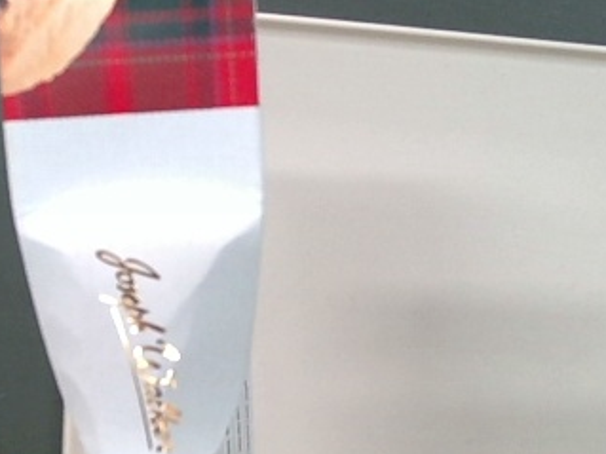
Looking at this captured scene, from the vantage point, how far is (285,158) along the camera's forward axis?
14.83 inches

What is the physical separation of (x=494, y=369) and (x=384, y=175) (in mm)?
123

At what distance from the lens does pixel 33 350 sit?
0.369 meters

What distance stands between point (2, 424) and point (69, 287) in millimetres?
301

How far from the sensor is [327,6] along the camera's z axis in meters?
0.379

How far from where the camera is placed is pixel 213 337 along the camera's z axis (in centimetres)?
11.7

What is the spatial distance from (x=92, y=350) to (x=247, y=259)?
0.029 meters

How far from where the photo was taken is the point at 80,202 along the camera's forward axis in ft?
0.363

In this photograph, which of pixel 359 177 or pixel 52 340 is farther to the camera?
pixel 359 177

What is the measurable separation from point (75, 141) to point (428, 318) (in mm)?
311

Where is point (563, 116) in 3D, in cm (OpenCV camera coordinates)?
(13.3, -5.6, 40.0)

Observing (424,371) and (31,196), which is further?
(424,371)

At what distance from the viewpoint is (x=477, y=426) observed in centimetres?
40.9

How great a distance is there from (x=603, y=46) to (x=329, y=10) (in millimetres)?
141

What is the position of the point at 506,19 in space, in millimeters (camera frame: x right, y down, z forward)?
(103, -105, 395)

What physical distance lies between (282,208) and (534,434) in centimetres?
18.9

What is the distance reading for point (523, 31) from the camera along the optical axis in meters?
0.396

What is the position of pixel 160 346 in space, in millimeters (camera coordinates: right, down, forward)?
(-22, 19, 112)

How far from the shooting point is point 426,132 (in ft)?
1.276

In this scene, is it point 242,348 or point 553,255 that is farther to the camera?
point 553,255

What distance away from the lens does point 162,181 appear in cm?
11.3
